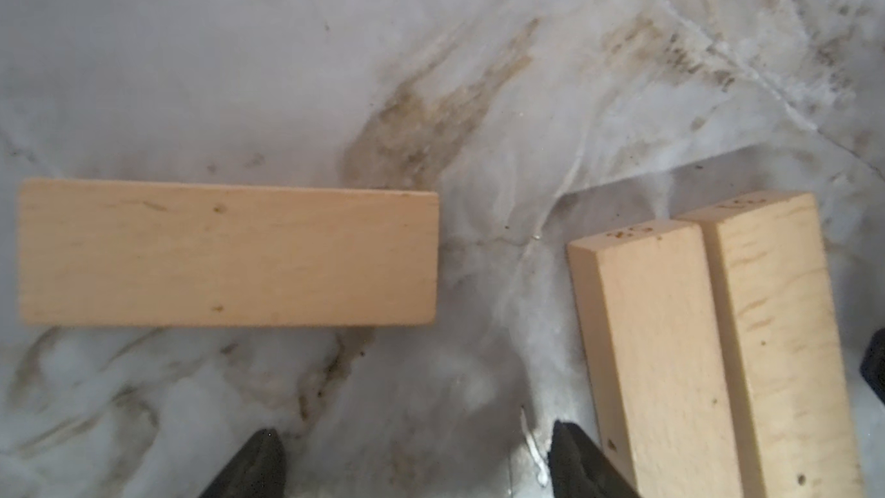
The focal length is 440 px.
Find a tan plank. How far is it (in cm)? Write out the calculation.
Pixel: (131, 255)
Edge pixels: (19, 251), (436, 263)
Size in pixels = √((436 - 19)² + (263 - 251)²) = 417 px
True size ≈ 7.5 cm
Depth = focal length × true size / size in pixels = 440 × 7.5 / 417 = 7.9 cm
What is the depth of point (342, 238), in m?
0.08
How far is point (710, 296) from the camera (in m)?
0.10
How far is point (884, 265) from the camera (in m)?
0.12
